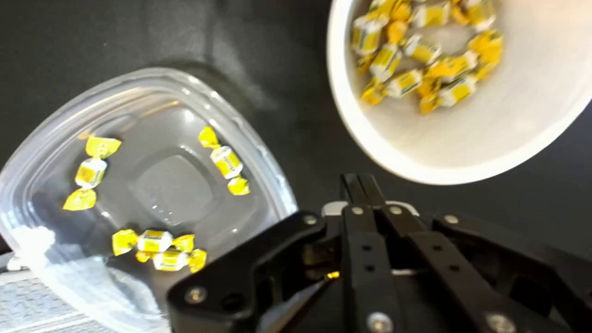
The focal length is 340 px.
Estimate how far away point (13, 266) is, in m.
0.272
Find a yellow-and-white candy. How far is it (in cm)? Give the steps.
Position in the image: (422, 49)
Edges: (407, 41), (438, 56)
Size in pixels = √((438 − 407)² + (56 − 41)²) = 34 px
Physical size ≈ 2.4 cm
Distance from the camera = focal length × physical size / size in pixels = 340 × 2.4 / 34 = 24.0 cm
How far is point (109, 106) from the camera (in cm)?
24.0
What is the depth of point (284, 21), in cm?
24.1
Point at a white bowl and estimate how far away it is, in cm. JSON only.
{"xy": [455, 146], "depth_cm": 23.2}
